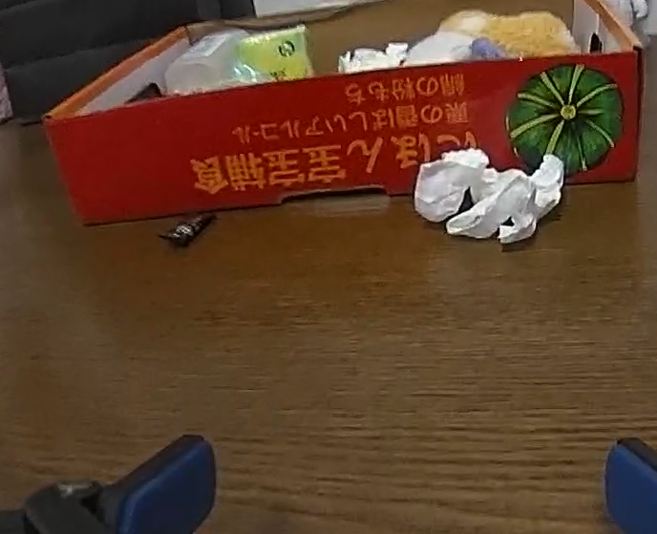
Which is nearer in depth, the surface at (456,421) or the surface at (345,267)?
the surface at (456,421)
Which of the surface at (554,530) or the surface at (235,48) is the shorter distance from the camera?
the surface at (554,530)
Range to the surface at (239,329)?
28.9 centimeters
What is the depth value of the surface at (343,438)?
22.3 centimeters
